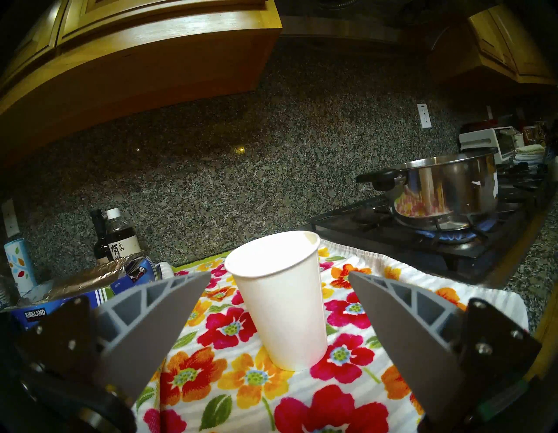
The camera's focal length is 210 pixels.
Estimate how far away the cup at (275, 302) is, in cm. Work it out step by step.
True size ≈ 12.4 cm
Edge pixels: (271, 235), (280, 367)
Size in the image = √((280 − 271)² + (367 − 235)²) = 132 px
Depth = focal length × true size ÷ size in the image = 210 × 12.4 ÷ 132 = 19.7 cm
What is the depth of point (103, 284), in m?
0.304
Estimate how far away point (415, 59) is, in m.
0.826
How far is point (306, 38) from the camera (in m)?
0.638
